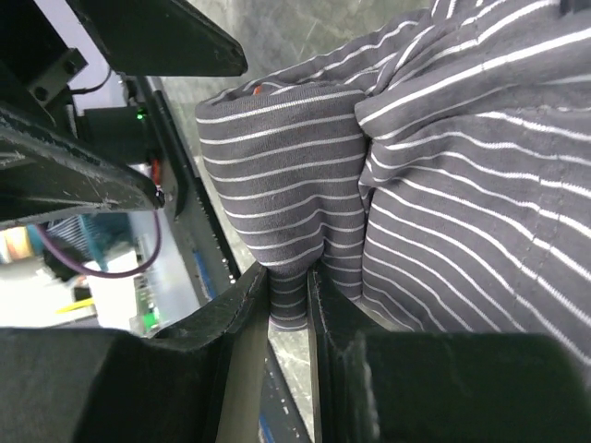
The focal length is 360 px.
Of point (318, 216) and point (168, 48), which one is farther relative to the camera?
point (168, 48)

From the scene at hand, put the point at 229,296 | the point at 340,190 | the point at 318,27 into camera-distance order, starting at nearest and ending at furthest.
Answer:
the point at 229,296 < the point at 340,190 < the point at 318,27

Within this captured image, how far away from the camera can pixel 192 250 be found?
0.37 metres

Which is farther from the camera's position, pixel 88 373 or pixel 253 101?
pixel 253 101

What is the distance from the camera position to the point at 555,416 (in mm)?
29

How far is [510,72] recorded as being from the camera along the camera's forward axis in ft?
0.23

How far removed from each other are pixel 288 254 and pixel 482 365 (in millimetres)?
95

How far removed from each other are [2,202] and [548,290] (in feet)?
0.55

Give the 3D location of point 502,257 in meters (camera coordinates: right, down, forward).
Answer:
(0.048, 0.009, 0.086)

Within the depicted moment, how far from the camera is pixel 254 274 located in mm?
118

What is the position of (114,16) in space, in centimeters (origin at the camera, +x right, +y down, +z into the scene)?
(-7.8, -8.4, 14.7)

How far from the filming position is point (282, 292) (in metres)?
0.13

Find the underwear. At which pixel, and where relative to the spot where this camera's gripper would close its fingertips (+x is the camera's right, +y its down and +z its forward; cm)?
[286,198], offset (0.0, -2.5, -3.3)

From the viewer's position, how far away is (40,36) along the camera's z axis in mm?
163

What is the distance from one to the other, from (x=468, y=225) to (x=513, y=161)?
0.81 inches

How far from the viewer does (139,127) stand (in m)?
0.37

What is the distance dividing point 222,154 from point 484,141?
7.2 cm

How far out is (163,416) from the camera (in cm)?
4.4
